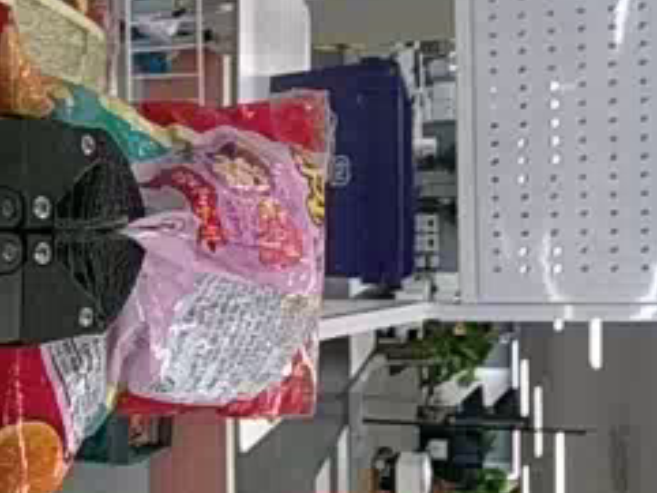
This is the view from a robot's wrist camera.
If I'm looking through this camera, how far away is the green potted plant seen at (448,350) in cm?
824.8 centimeters.
